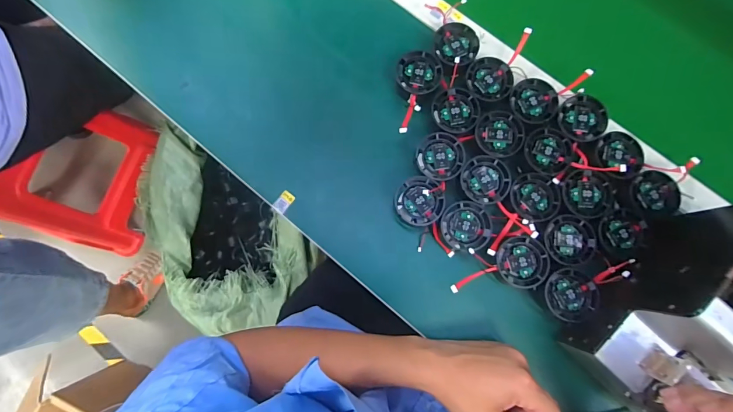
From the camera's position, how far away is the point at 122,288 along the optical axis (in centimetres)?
101.0

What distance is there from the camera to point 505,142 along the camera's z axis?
0.406 m

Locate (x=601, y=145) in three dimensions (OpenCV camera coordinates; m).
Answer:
(0.260, -0.067, 0.407)

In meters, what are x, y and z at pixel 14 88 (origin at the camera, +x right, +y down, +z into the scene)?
(-0.616, -0.205, 0.645)

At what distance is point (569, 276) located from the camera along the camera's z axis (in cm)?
37.9

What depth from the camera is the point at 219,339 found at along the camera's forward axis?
0.370 m

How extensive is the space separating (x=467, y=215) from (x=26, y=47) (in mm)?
845

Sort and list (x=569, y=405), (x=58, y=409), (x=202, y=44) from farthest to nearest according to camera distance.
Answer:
(x=58, y=409)
(x=202, y=44)
(x=569, y=405)

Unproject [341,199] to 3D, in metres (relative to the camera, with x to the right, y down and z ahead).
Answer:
(-0.031, -0.008, 0.454)

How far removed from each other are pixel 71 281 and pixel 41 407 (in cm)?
26.9

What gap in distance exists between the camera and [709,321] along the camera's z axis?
26.5 cm

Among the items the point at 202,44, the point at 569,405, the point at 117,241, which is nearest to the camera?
the point at 569,405

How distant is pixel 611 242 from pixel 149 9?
2.092 feet

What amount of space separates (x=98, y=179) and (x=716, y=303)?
147.4cm

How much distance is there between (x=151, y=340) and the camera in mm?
1077

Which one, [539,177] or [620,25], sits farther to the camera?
[620,25]

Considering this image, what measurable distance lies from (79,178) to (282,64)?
3.617ft

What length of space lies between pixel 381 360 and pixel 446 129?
0.828ft

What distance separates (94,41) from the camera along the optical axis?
0.476 meters

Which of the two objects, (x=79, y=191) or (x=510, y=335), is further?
(x=79, y=191)

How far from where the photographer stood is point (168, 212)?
851mm

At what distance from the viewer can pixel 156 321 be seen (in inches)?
43.27

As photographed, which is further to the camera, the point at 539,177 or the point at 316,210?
the point at 316,210
